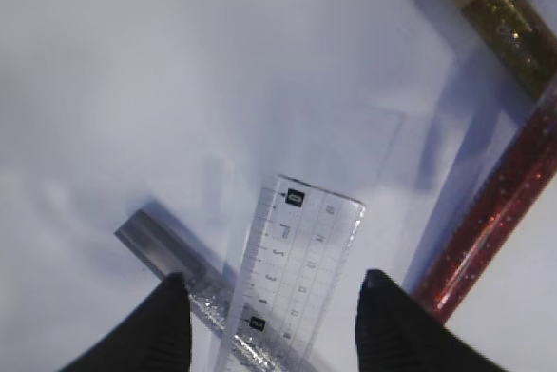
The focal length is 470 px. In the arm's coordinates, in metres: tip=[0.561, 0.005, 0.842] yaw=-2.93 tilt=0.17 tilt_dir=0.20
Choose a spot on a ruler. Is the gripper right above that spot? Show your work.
Ruler: at (305, 224)
Going straight down, the gripper lands at: (289, 205)
Gap right in the image ≈ 0.006 m
Gap up in the image ≈ -0.006 m
Image right, in the arm's axes = (cos(yaw), sin(yaw)) = (cos(-2.93), sin(-2.93)) = (-0.978, -0.210)
Image up, in the arm's axes = (-sin(yaw), cos(yaw)) = (0.210, -0.978)
Move = gap right × image right + gap up × image up = 0.006 × (-0.978, -0.210) + (-0.006) × (0.210, -0.978) = (-0.007, 0.005) m
Goal = tip + move = (0.561, 0.005) + (-0.007, 0.005) = (0.554, 0.010) m
Distance to move = √((-0.007)² + 0.005²) = 0.009 m
Lined up (within 0.02 m)? 0.009 < 0.02, so yes
